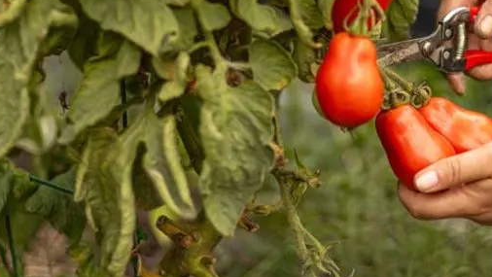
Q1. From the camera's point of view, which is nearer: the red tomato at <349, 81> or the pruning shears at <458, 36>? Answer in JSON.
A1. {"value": "red tomato"}

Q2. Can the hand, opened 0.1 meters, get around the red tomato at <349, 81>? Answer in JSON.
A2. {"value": true}

